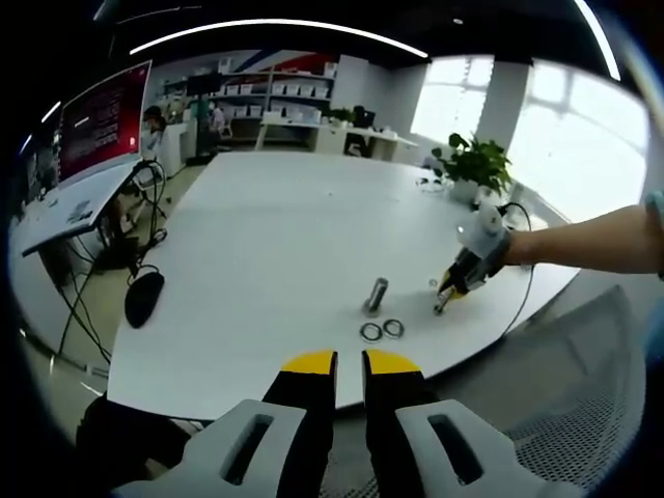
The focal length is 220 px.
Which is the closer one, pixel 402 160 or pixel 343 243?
pixel 343 243

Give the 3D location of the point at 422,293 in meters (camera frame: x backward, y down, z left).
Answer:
(-0.407, 0.077, -0.151)

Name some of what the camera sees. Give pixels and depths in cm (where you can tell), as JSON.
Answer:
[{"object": "black computer mouse", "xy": [143, 296]}, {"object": "upright stud", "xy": [377, 295], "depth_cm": 32.6}, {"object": "potted plant", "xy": [473, 164], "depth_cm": 84.8}]

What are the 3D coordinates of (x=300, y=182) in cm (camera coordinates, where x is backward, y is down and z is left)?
(-74.8, -25.6, 16.1)

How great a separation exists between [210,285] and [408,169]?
1.26 meters

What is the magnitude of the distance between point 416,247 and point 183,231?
576 mm

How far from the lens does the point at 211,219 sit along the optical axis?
0.47 m

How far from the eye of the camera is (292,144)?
4.44m

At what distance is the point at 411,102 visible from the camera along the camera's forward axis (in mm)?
3854

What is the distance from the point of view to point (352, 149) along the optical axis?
3849 mm

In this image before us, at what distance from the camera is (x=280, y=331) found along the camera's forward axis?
29.1 centimetres

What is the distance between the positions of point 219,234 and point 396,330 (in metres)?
0.41

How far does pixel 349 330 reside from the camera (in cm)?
31.5

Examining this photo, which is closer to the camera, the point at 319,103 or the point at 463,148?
the point at 463,148

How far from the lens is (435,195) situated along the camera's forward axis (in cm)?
94.2

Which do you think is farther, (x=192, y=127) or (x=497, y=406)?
(x=192, y=127)

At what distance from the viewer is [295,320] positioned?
12.27 inches

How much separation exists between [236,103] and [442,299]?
19.289ft
